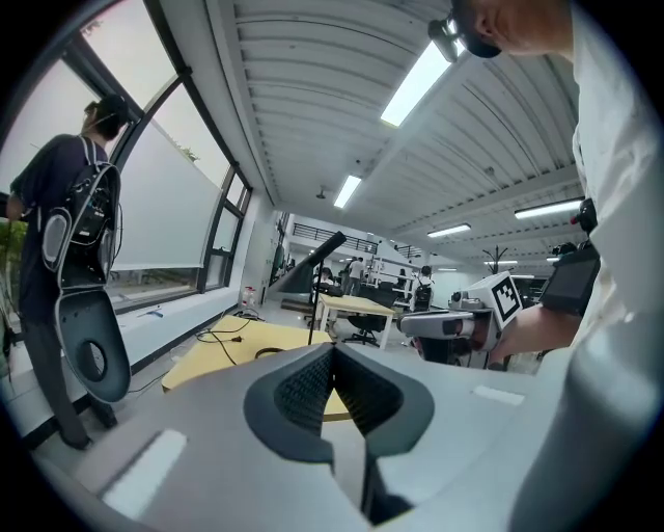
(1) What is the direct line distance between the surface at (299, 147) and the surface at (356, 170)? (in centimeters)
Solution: 103 cm.
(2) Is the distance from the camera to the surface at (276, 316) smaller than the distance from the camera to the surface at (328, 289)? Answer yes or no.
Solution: No.
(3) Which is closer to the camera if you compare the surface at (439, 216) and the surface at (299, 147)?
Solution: The surface at (299, 147).
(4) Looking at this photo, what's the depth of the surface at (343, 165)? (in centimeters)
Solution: 237 cm.
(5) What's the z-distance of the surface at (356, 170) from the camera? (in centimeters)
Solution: 245 cm.
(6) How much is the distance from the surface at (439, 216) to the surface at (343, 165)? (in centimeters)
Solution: 238 cm.
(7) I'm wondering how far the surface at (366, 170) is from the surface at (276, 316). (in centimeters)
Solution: 324 cm.
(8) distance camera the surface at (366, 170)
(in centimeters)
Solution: 234 cm.
